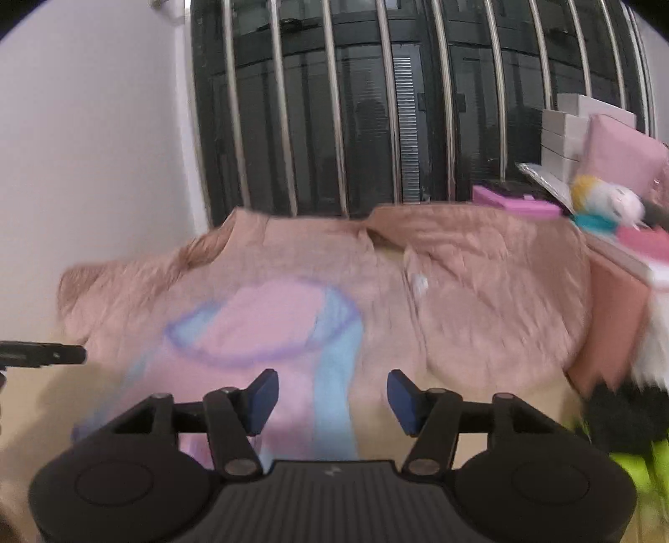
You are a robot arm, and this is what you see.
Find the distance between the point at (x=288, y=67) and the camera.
Close to 65.0 centimetres.

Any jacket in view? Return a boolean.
true

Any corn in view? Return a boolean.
false

